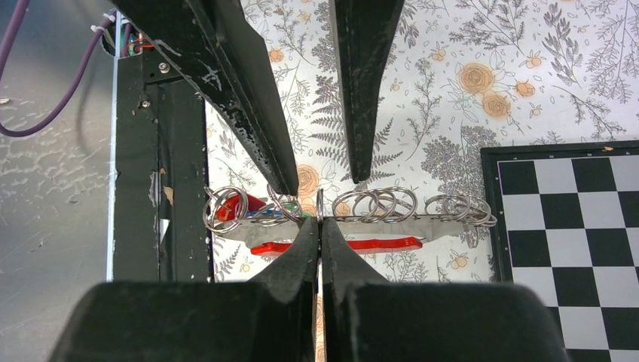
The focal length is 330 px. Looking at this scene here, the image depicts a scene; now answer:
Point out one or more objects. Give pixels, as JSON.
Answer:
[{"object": "red plastic-tagged key", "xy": [384, 244]}, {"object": "silver wire keyring", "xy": [374, 206]}]

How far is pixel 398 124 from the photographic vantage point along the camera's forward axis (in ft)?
1.25

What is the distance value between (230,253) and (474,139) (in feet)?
1.00

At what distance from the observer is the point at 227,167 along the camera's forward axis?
39.7cm

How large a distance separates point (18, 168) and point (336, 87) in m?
0.44

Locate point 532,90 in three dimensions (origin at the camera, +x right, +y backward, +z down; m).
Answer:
(0.241, -0.370, -0.108)

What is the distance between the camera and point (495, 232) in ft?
1.05

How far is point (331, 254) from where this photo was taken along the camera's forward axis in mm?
98

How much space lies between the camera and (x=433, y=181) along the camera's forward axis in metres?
0.36

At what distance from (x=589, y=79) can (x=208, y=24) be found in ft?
1.47

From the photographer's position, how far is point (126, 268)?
1.248ft

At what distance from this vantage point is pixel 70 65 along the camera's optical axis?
464 millimetres

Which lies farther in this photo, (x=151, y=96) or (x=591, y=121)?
(x=151, y=96)

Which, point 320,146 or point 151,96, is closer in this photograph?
point 320,146

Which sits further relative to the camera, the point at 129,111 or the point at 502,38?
the point at 129,111

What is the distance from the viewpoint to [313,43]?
421 millimetres

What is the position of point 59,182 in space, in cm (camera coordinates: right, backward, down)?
(-34.2, -42.0, -0.3)

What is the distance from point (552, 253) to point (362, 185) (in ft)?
0.65
